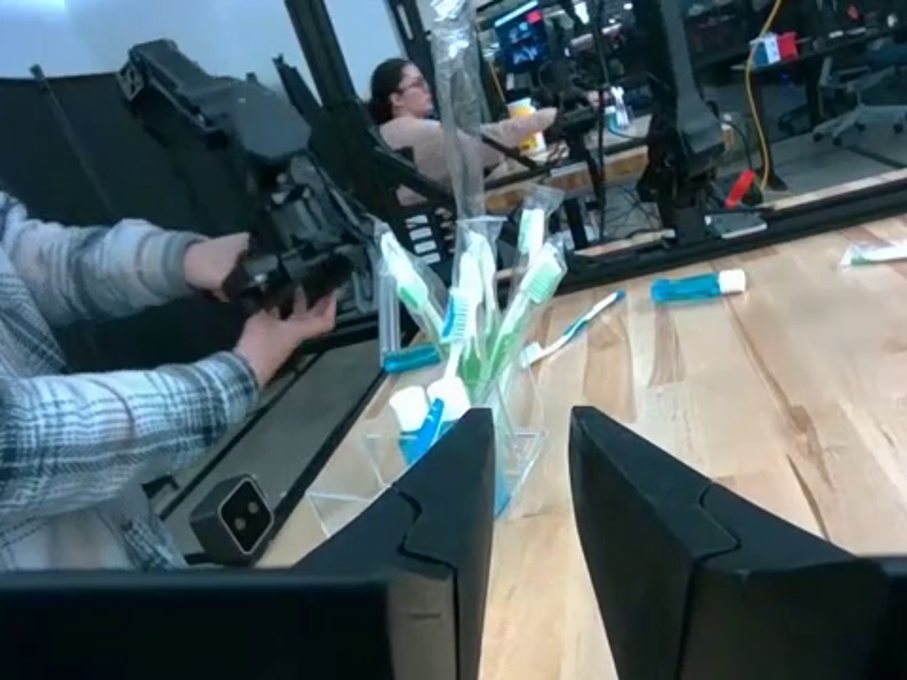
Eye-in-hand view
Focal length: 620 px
(1) State the lateral offset of the plaid sleeve located at x=23, y=450 with respect to the gripper tips. No need to be exact.
Solution: Left by 27cm.
(2) How far up or down in the gripper frame must the TCP shift to be aligned with the plaid sleeve located at x=23, y=450? No need to be exact.
Solution: Down by 12cm.
(3) From the fingertips, how far forward (along the gripper axis) is the plaid sleeve located at x=23, y=450? No need to be exact.
Solution: 20cm.
